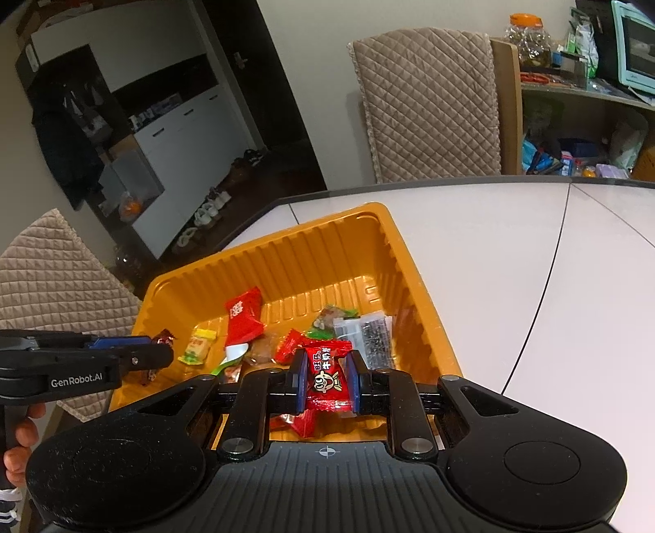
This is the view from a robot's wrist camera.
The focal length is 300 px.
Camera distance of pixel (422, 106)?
Its depth is about 0.793 meters.
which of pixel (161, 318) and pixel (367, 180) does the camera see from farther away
The farther one is pixel (367, 180).
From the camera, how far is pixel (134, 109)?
Estimated at 1.639 meters.
